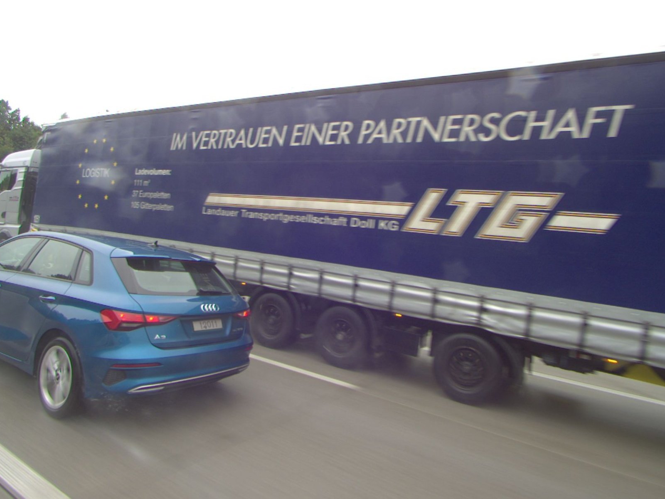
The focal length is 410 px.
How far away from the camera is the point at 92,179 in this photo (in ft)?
31.4

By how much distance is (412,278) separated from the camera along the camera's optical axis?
5425 millimetres

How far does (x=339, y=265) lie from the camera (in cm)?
599

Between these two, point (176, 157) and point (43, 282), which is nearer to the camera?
point (43, 282)

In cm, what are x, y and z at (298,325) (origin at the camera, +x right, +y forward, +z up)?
(-23, 271, -48)

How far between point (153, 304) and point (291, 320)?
1.00 m

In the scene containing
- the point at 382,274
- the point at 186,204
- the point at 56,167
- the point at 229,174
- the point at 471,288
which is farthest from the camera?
the point at 56,167

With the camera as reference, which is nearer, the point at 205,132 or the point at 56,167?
the point at 205,132

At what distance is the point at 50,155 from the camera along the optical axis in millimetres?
10907

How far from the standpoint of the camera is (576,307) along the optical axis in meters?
4.48

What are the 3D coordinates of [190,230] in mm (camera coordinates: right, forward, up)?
(-2701, 7725, 333)

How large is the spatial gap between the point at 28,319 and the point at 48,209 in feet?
28.2

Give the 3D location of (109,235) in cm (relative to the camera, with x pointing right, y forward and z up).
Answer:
(-493, 895, 30)

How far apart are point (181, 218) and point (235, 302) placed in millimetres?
5770

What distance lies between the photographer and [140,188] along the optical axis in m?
8.48

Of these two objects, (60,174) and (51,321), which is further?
(60,174)

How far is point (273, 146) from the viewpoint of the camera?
22.3ft

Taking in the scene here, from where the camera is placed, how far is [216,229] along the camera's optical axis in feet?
23.9

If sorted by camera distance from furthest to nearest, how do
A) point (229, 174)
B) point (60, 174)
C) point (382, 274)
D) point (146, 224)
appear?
point (60, 174)
point (146, 224)
point (229, 174)
point (382, 274)

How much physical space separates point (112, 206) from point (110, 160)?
107 cm

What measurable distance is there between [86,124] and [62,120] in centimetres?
101

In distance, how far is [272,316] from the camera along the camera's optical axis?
2.75 metres

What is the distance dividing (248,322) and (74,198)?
931 centimetres
